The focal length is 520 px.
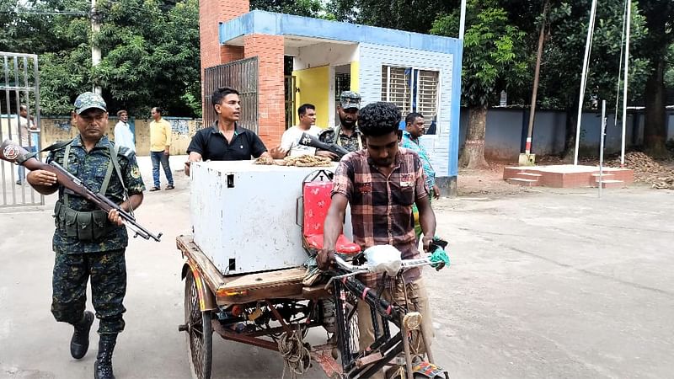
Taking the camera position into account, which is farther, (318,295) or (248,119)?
(248,119)

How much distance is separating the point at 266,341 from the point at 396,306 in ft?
4.14

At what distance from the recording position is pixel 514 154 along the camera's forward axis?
66.1 ft

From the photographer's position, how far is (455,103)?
38.2 feet

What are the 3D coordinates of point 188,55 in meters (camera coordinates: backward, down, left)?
(-20.59, -5.33, 5.89)

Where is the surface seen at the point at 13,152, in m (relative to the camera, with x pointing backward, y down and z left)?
(-3.04, -0.22, 1.89)

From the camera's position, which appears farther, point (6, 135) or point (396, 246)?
point (6, 135)

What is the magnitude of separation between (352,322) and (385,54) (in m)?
8.17

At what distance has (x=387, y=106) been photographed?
235 centimetres

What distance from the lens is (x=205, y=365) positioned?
9.98ft

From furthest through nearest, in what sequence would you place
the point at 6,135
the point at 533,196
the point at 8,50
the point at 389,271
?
the point at 8,50 > the point at 6,135 > the point at 533,196 > the point at 389,271

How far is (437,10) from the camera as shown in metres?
17.7

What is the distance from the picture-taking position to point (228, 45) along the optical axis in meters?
9.99

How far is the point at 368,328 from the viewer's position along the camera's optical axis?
2.60m

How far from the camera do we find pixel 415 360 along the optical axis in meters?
2.25

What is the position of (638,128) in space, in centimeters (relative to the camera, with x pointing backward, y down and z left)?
(-2325, -273, -1348)

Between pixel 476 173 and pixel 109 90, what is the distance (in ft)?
47.5

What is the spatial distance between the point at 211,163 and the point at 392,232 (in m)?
1.25

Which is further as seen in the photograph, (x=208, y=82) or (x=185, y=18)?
(x=185, y=18)

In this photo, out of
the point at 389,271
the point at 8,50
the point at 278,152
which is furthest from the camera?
the point at 8,50

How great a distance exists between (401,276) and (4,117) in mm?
18814

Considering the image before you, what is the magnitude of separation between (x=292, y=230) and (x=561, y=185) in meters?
11.8

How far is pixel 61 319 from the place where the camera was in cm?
335
